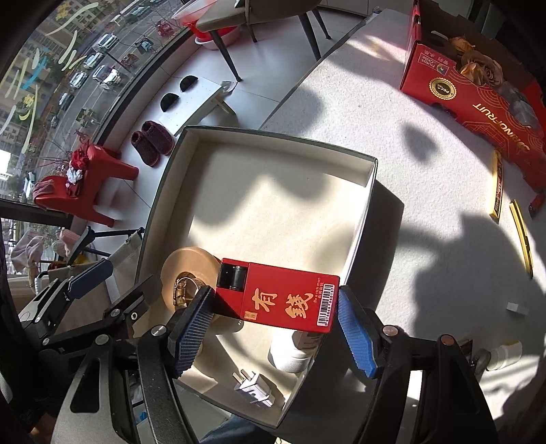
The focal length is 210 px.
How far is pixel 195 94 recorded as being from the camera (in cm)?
67.5

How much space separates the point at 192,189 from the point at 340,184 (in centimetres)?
15.9

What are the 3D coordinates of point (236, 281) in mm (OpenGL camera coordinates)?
(-20, -25, -107)

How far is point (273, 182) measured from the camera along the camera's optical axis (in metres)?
0.202

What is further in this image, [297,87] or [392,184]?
[297,87]

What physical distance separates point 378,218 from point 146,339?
7.82 inches

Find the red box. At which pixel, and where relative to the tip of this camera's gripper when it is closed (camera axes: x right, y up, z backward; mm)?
(278, 295), offset (1, 4, 24)

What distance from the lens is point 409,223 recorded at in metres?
0.175

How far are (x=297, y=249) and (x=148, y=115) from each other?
1.352 meters

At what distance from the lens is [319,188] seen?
0.632 ft

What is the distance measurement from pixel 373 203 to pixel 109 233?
71.6 centimetres

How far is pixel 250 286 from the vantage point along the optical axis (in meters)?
0.106

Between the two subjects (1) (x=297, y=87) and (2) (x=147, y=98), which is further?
(2) (x=147, y=98)

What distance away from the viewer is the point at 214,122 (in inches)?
33.52

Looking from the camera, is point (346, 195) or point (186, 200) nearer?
point (346, 195)

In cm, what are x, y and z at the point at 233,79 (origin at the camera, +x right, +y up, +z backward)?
(-21.4, 79.3, -85.9)

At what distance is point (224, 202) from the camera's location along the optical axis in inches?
8.34

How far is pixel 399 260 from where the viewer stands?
6.91 inches
